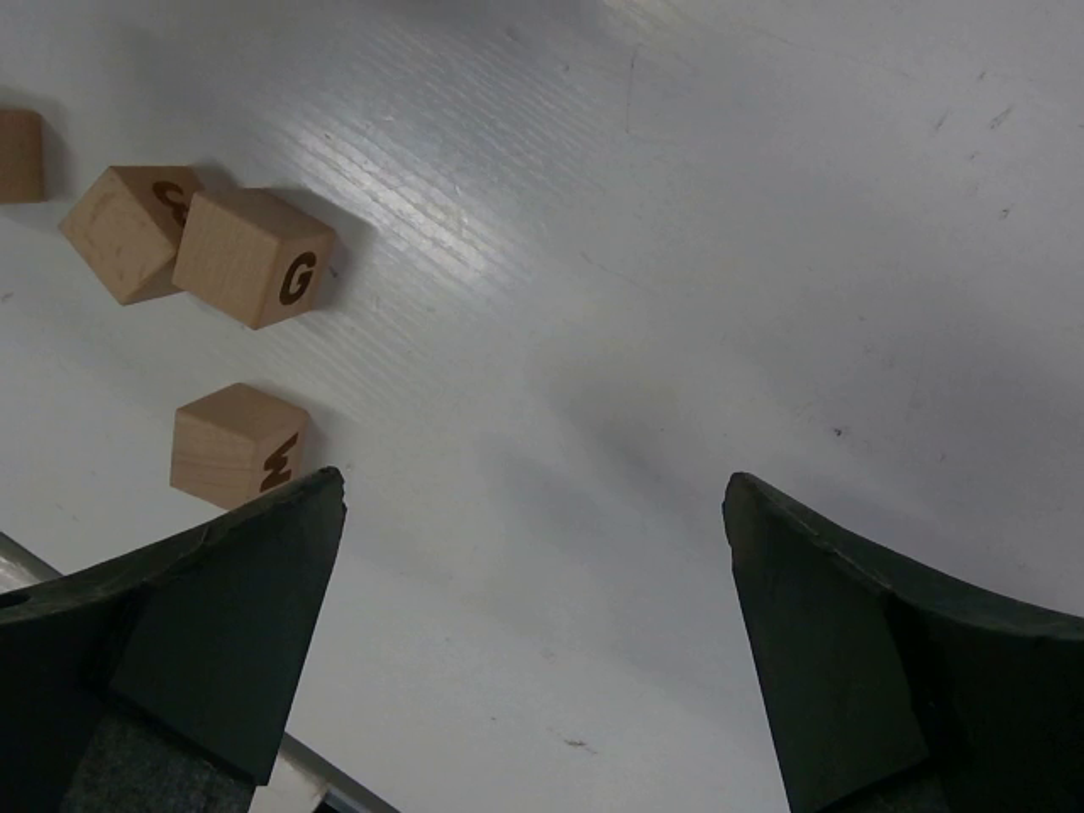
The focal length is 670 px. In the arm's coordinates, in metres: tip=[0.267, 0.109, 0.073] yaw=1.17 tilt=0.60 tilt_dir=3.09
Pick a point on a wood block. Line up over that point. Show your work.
Wood block: pixel (239, 439)
Where the gripper would land: (586, 399)
Offset right in the image: about -0.105 m
Offset up in the image: about -0.012 m
Image right, in the arm's axes = (cos(yaw), sin(yaw)) = (cos(1.17), sin(1.17)) = (0.390, 0.921)
Image up, in the arm's axes = (-sin(yaw), cos(yaw)) = (-0.921, 0.390)
Move = offset right * image right + offset up * image up = -0.105 * (0.390, 0.921) + (-0.012) * (-0.921, 0.390) = (-0.030, -0.101) m
Goal = tip + move = (0.267, 0.109) + (-0.030, -0.101) = (0.237, 0.008) m
Distance to move = sqrt((-0.030)^2 + (-0.101)^2) = 0.105 m
Lined up before moving (within 0.02 m)? 0.105 >= 0.02, so no
